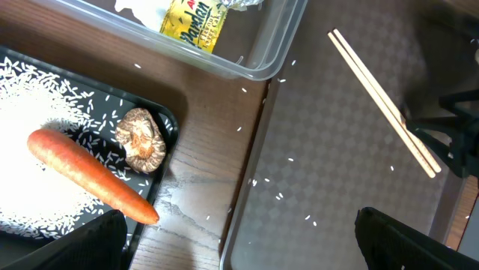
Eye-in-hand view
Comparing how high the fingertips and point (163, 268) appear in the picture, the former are higher.
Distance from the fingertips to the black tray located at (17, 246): 10.7 inches.
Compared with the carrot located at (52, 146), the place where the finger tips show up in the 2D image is lower.
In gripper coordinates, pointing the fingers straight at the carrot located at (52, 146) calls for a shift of 6.4 inches to the left and 1.1 inches down.
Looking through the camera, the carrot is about 8.2 inches away.
